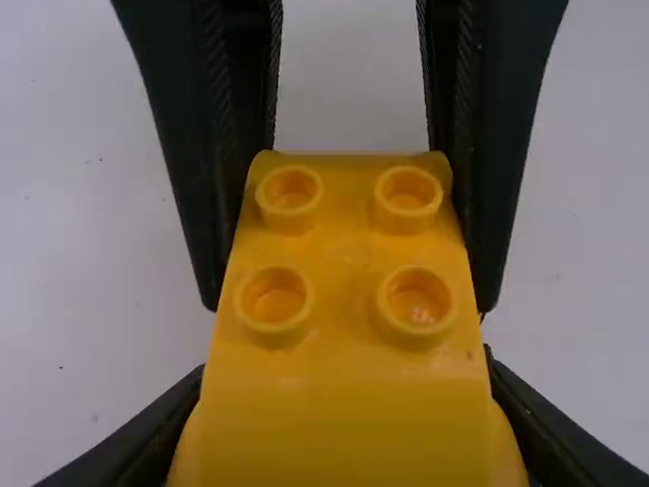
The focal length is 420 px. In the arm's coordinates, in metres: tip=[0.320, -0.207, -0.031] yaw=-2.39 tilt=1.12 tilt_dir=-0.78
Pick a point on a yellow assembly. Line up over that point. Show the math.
Yellow assembly: at (343, 348)
Where the gripper would land: (349, 385)
Offset right in the picture: about 0.002 m
Offset up in the picture: about -0.009 m, after correcting for the viewing angle (in raw pixels, the point is above the landing spot)
Picture right, in the arm's axes = (cos(yaw), sin(yaw)) = (cos(-2.39), sin(-2.39)) = (-0.731, -0.683)
Picture up, in the arm's axes = (-sin(yaw), cos(yaw)) = (0.683, -0.731)
Move = offset right * picture right + offset up * picture up = 0.002 * (-0.731, -0.683) + (-0.009) * (0.683, -0.731) = (-0.008, 0.005) m
Goal = tip + move = (0.320, -0.207) + (-0.008, 0.005) = (0.312, -0.202) m
Length of the move = sqrt((-0.008)^2 + 0.005^2) = 0.009 m
Already lined up (within 0.02 m)? 0.009 < 0.02, so yes
